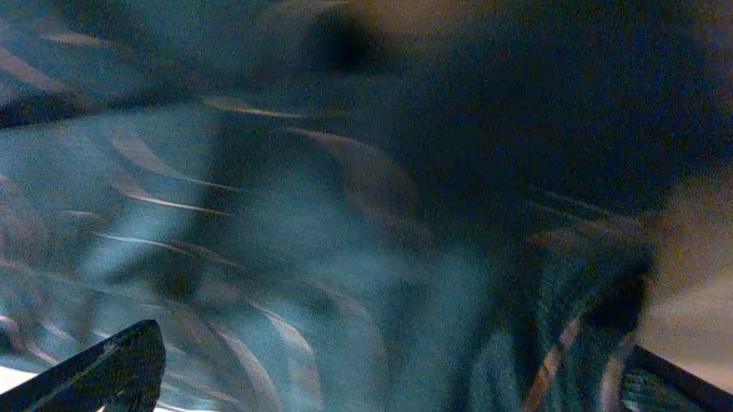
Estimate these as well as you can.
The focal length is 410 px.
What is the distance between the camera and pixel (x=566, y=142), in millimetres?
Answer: approximately 76 millimetres
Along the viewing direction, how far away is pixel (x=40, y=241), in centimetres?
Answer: approximately 14.7 centimetres
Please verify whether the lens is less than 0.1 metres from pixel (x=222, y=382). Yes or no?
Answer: no
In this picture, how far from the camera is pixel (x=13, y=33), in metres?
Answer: approximately 0.106 metres
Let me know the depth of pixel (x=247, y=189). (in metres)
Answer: approximately 0.107 metres
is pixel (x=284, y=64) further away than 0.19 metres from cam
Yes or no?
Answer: no
